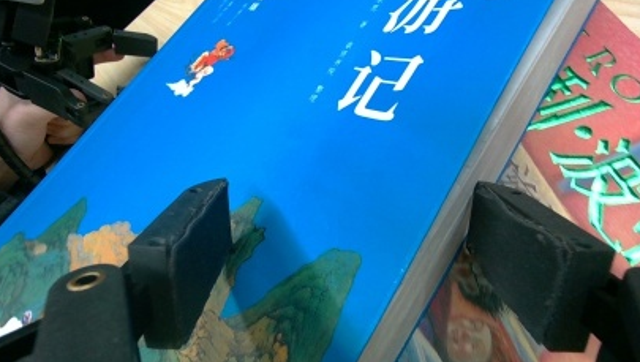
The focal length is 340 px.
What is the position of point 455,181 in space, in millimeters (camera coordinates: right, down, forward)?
(33, 0, 82)

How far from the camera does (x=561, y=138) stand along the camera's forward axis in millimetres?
113

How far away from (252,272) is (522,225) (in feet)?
0.212

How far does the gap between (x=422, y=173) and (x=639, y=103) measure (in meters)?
0.087

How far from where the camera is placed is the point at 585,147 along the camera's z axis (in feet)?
0.367

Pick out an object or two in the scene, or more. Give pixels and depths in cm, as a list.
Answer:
- red book [594,122]: 11.4 cm

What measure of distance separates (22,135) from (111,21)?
26.7cm

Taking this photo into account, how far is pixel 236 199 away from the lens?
110 mm

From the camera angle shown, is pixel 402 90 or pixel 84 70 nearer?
pixel 402 90

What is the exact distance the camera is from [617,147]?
10.9 centimetres

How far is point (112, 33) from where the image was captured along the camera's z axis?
346mm

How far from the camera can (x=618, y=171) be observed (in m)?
0.106

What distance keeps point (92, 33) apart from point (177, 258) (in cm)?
36.2

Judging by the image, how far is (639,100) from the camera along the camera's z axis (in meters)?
0.113

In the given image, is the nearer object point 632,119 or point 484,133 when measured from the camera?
point 484,133

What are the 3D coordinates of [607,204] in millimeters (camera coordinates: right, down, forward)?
(87, 7, 103)

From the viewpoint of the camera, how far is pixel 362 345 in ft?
0.233

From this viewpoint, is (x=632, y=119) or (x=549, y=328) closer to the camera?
(x=549, y=328)
